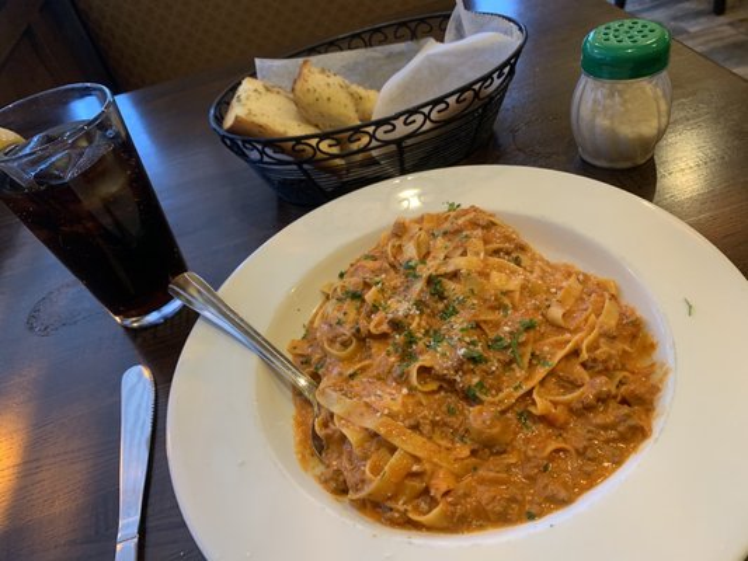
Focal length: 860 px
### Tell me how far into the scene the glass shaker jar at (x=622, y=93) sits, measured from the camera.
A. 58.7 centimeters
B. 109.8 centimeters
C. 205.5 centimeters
A

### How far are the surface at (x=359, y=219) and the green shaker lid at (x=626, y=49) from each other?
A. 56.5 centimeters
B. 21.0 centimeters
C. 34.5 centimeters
B

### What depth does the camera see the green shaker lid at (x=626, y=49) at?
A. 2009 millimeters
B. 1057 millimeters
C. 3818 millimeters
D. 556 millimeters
D

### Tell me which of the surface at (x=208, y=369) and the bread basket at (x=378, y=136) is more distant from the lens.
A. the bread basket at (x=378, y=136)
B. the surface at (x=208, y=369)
A

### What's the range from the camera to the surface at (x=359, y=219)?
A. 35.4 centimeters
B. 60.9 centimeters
B

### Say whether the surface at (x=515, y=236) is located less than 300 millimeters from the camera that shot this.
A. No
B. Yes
A

